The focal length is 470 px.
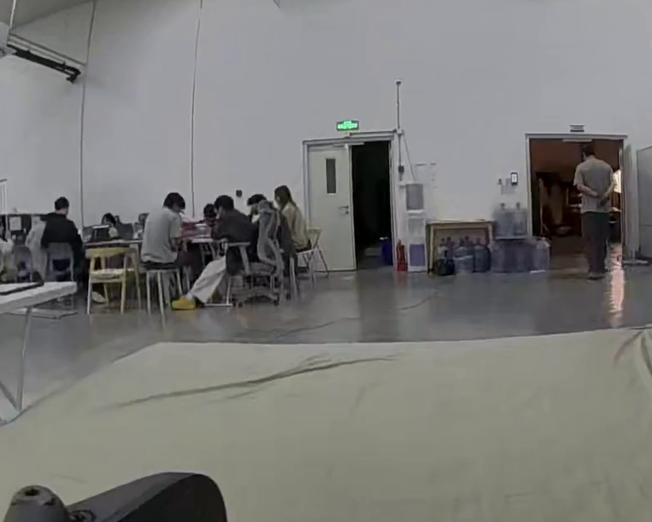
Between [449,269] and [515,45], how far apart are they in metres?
3.709

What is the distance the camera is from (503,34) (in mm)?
6477

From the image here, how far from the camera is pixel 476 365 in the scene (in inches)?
46.18

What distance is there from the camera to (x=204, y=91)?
7568 millimetres

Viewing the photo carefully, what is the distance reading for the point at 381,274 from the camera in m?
6.882

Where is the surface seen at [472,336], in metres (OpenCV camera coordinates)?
(1.053, 0.563, 3.318)

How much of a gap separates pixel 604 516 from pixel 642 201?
7.013 metres

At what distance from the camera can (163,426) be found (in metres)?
0.962

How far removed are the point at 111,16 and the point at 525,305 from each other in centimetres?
870.5

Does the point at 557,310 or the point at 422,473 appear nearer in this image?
the point at 422,473

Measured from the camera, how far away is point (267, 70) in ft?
24.015

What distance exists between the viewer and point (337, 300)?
5.131m

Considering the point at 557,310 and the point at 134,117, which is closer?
the point at 557,310

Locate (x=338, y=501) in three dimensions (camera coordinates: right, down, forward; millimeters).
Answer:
(-2, 352, 650)

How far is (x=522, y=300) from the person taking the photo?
4.379 metres

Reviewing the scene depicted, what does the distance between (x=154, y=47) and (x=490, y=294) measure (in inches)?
274.87

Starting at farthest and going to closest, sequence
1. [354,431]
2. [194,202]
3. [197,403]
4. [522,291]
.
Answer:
[194,202], [522,291], [197,403], [354,431]

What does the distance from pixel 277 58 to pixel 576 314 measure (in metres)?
6.011

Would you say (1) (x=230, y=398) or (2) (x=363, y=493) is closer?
(2) (x=363, y=493)

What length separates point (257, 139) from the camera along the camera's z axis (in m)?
7.457

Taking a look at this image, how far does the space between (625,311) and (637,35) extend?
548.6 centimetres

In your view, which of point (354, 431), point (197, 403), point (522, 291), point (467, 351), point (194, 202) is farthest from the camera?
point (194, 202)

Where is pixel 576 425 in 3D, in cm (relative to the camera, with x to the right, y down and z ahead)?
(43.9, 31.2, 74.5)
